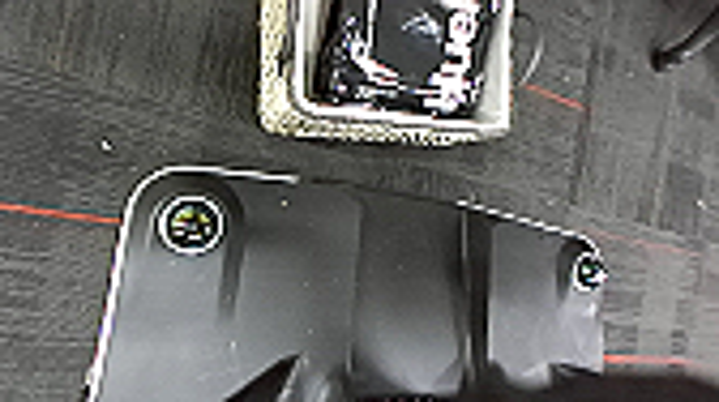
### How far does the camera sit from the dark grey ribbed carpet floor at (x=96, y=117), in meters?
Approximately 0.547 m

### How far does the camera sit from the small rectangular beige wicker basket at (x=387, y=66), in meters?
Approximately 0.578 m

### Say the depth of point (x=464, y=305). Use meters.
Approximately 0.519 m

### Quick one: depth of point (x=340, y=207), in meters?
Approximately 0.426 m

